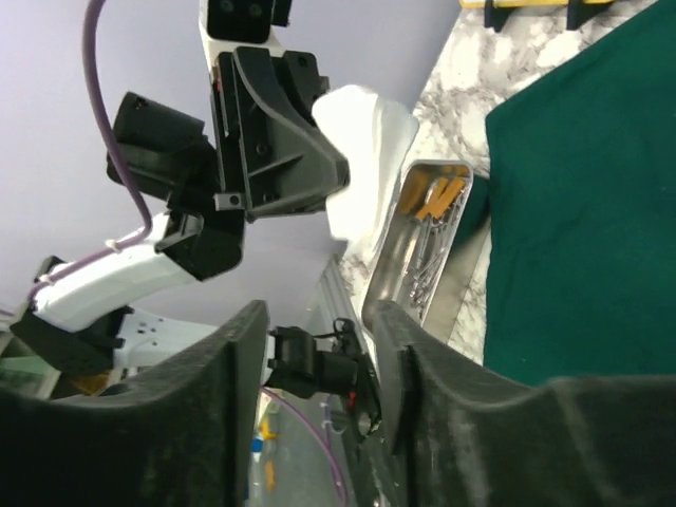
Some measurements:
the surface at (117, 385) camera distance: 75 millimeters.
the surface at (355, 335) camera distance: 675 millimeters.
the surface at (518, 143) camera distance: 430 millimeters.
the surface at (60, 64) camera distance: 584 millimeters.
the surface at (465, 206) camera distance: 434 millimeters.
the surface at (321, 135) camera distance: 213 millimeters.
